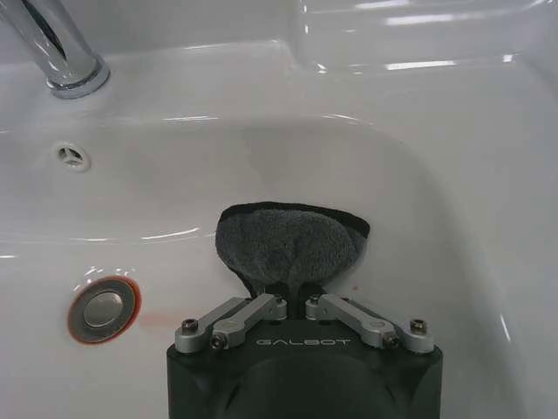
### Can you tell how far the point at x=258, y=87 is from the camera? Answer in a sentence.
The z-distance from the camera to the point at x=258, y=87 is 260 millimeters.

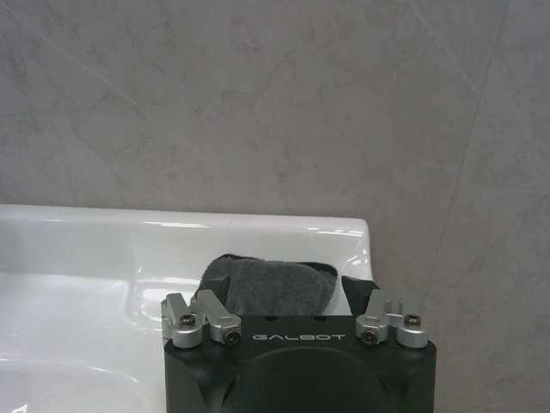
### Can you tell how far the towel near x=266, y=288 is from the camera? Answer in a sentence.
The z-distance from the camera to the towel near x=266, y=288 is 240 millimeters.

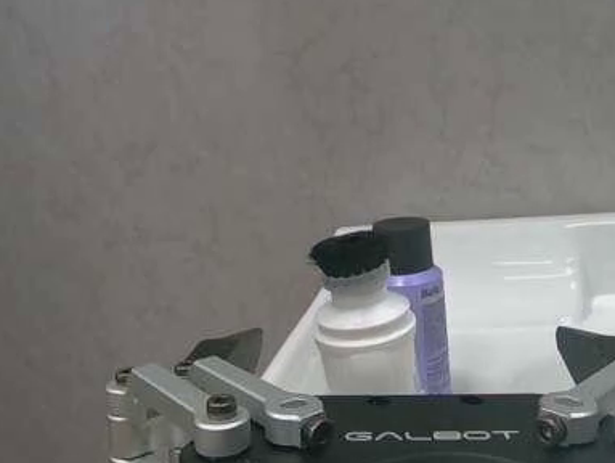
### Can you tell how far the white bottle near x=363, y=340 is from the camera? Answer in a sentence.
The z-distance from the camera to the white bottle near x=363, y=340 is 287 millimeters.

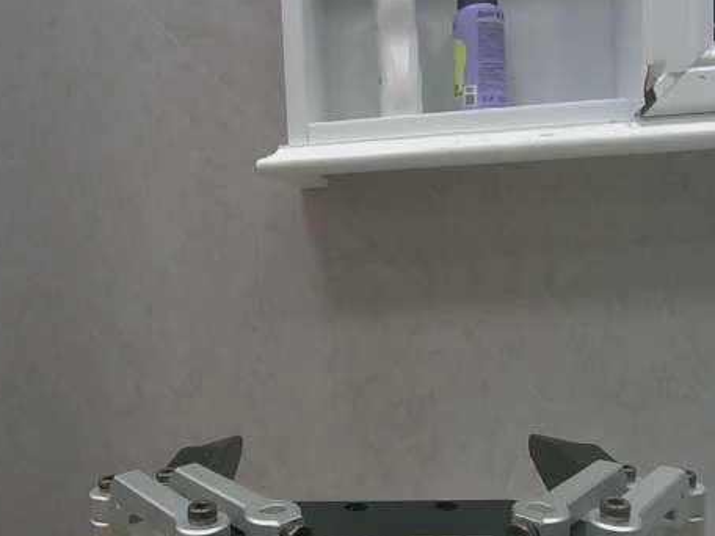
### Can you tell how far the white bottle near x=395, y=32 is from the camera? Answer in a sentence.
The z-distance from the camera to the white bottle near x=395, y=32 is 513 millimeters.

